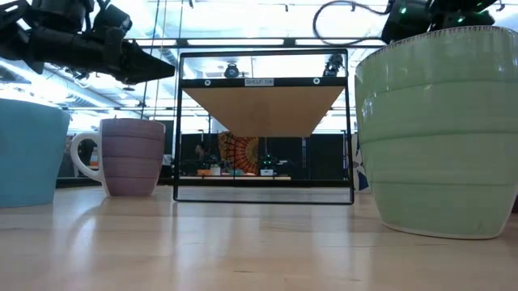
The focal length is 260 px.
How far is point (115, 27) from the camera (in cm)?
37.4
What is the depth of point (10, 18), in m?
0.38
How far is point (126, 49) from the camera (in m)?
0.42
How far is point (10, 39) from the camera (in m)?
0.39
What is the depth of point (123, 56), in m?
0.41
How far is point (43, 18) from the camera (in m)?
0.41
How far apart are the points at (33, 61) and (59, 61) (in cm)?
3.2
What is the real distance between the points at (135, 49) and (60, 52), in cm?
11.1
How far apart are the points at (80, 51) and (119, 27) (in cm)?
9.6
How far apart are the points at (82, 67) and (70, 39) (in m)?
0.04
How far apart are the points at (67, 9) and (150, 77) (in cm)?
15.4
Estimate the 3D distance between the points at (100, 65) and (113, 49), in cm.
8.1
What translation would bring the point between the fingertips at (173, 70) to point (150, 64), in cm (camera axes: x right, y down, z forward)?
-2.5, 0.1, -4.1
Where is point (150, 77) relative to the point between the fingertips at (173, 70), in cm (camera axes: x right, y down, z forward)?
-4.7, 1.0, 0.7
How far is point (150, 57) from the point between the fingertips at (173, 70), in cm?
5.0
